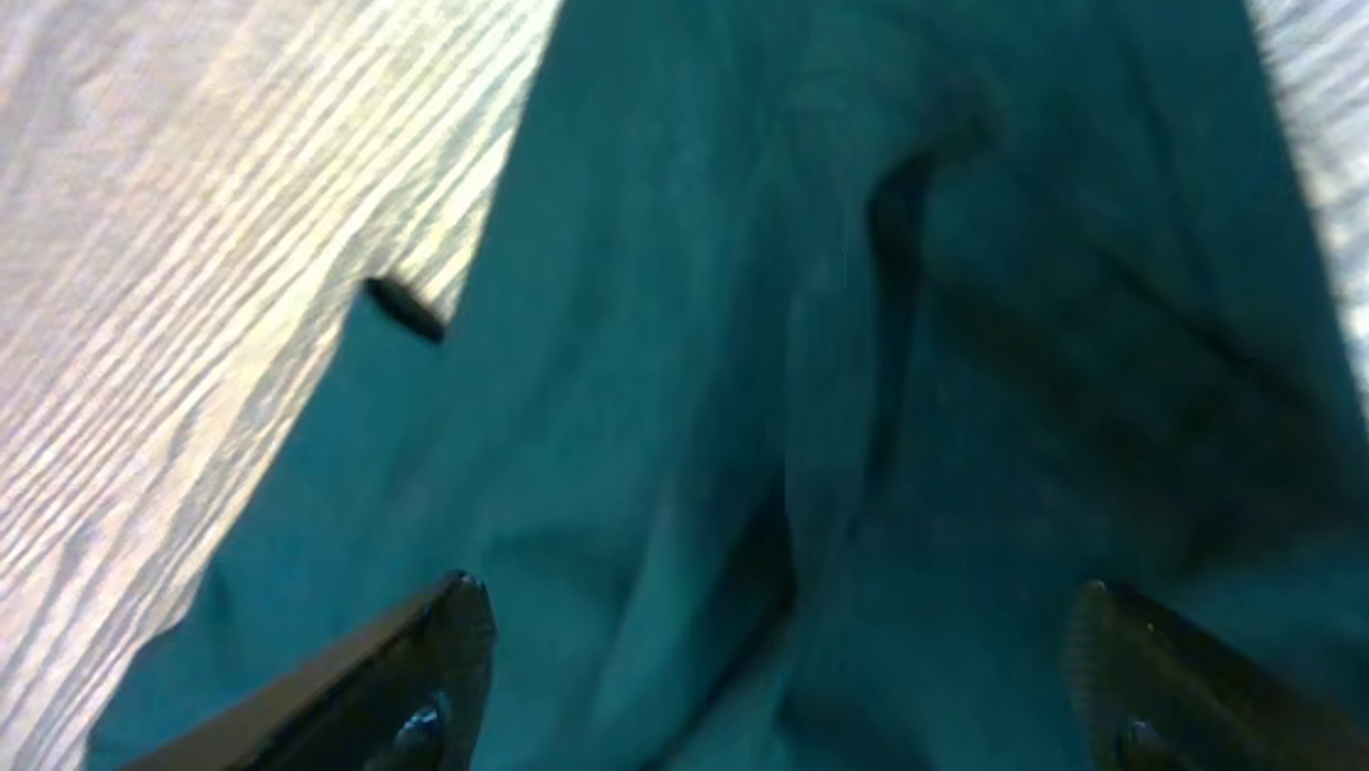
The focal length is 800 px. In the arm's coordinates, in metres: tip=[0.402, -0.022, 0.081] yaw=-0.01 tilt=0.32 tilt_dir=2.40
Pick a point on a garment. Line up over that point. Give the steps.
Garment: pixel (886, 367)
Where the gripper would land: (869, 411)
Gap right in the image ≈ 0.003 m
Gap up in the image ≈ 0.010 m
Image right, in the arm's axes = (cos(yaw), sin(yaw)) = (cos(-0.01), sin(-0.01)) = (1.000, -0.010)
Image up, in the arm's axes = (-sin(yaw), cos(yaw)) = (0.010, 1.000)
Move = gap right × image right + gap up × image up = 0.003 × (1.000, -0.010) + 0.010 × (0.010, 1.000) = (0.003, 0.010) m
Target = tip + move = (0.402, -0.022) + (0.003, 0.010) = (0.405, -0.012) m
Distance to move = √(0.003² + 0.010²) = 0.010 m
Lined up already (within 0.02 m)? 0.010 < 0.02, so yes
